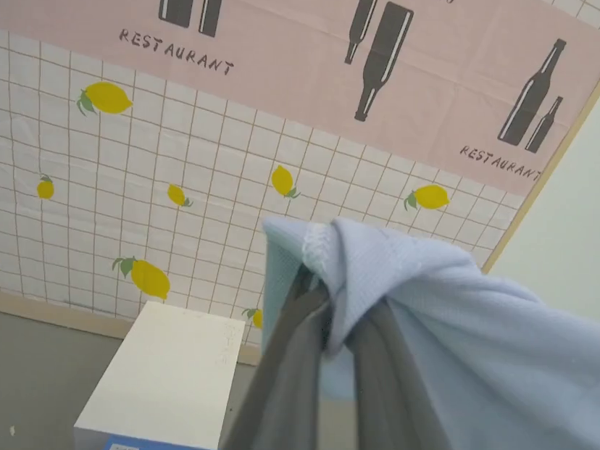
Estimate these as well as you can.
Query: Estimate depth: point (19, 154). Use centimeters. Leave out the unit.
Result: 64.2
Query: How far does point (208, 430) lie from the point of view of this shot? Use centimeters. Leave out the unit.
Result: 59.9
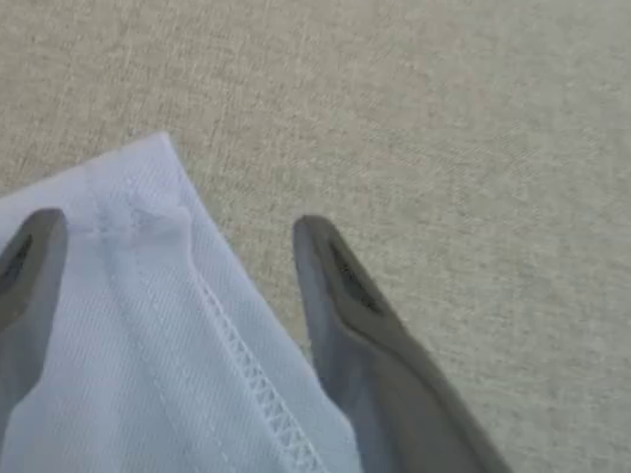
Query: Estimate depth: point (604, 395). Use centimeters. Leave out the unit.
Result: 16.2
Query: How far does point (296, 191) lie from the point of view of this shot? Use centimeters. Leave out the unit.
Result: 15.5
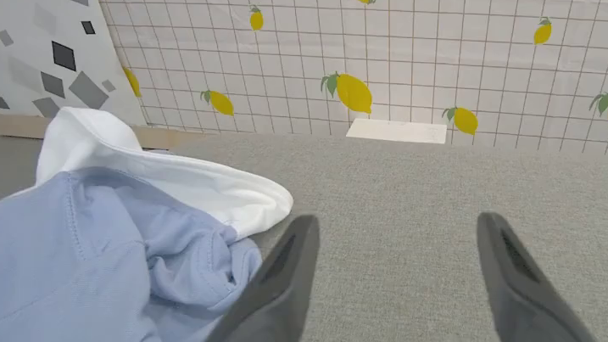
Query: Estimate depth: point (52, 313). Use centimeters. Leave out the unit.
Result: 24.0
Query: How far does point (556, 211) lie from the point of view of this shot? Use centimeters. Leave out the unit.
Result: 29.7
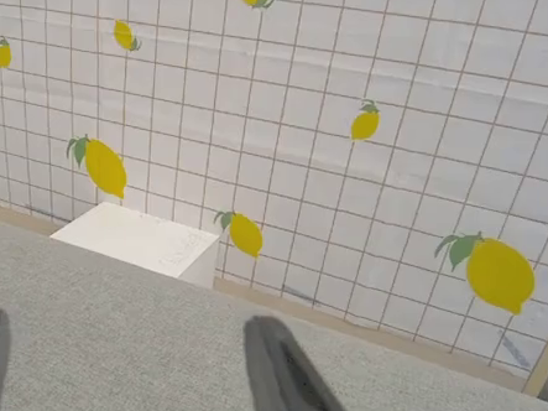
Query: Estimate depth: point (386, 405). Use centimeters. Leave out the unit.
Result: 34.6
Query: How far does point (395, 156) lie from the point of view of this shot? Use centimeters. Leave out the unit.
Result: 86.1
